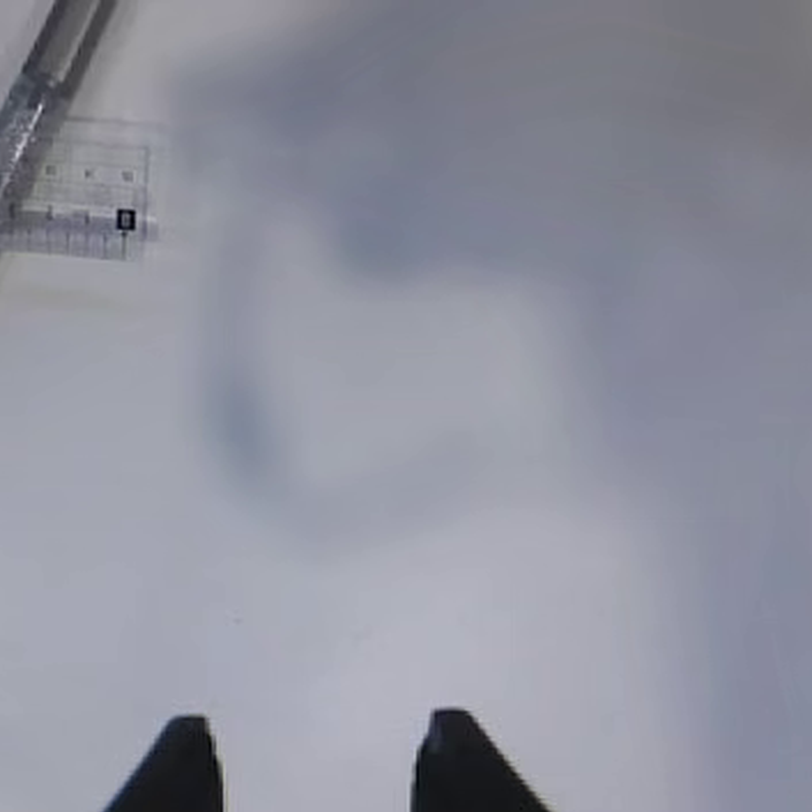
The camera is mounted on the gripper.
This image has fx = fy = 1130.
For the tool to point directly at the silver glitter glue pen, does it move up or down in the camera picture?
up
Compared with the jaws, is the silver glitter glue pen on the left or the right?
left
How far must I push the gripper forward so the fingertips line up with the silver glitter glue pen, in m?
approx. 0.21 m
